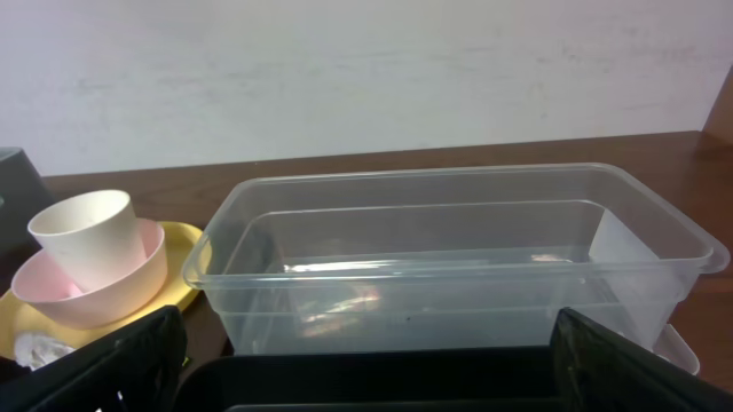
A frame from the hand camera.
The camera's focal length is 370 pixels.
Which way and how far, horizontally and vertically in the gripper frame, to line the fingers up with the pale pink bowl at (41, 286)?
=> 27.6 cm to the left, then 12.4 cm down
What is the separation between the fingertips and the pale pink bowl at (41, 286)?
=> roughly 35.4 cm
